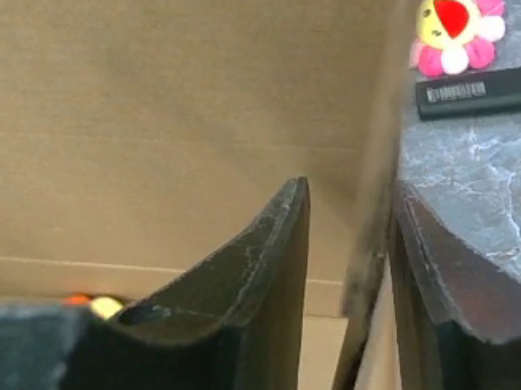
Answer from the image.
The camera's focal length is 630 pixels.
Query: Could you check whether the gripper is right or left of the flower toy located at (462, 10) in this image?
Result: Left
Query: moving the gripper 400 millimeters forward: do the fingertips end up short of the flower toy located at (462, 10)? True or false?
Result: False
